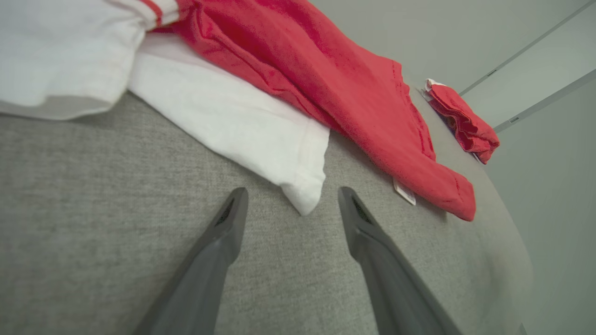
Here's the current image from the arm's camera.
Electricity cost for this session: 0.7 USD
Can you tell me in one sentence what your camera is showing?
My two gripper fingers are pointed at red and white pieces of cloth lying on a grey surface, with another folded red piece farther back.
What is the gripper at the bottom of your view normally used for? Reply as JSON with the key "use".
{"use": "grasping and holding objects"}
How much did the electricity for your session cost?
0.7 USD
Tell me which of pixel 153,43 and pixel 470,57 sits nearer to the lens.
pixel 153,43
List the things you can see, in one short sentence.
I can see red cloth, white cloth, a grey fabric-like surface and two dark gripper fingers.
